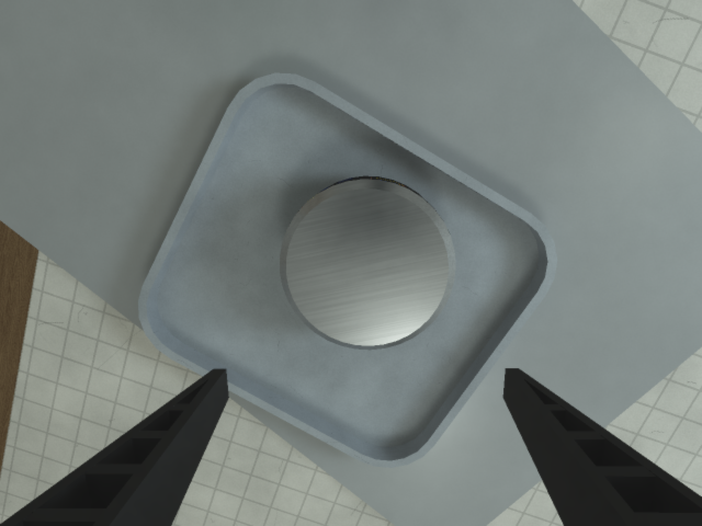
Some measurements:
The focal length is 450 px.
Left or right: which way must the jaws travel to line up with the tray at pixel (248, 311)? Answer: left
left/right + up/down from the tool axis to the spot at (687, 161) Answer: right 6.5 inches, up 2.0 inches
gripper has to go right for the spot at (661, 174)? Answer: yes
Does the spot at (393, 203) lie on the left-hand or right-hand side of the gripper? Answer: right
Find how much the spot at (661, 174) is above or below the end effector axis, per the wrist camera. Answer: up 1.7 inches
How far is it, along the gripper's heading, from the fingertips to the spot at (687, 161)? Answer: 5.4 inches
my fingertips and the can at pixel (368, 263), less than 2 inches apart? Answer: no
